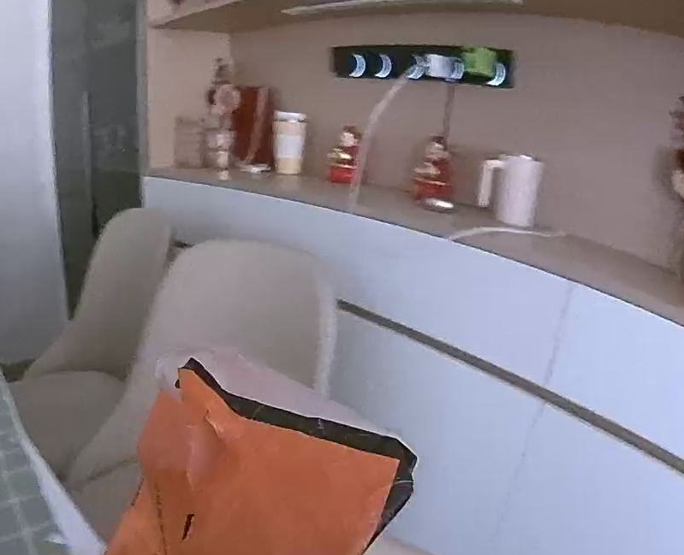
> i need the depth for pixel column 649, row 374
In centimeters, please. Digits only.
65.8
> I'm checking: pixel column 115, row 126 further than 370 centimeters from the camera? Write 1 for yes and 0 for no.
0
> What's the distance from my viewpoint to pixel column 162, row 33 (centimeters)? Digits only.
141.6
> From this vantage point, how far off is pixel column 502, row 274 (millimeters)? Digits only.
808
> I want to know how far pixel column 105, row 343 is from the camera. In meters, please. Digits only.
1.281
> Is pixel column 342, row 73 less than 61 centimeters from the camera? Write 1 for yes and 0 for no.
0
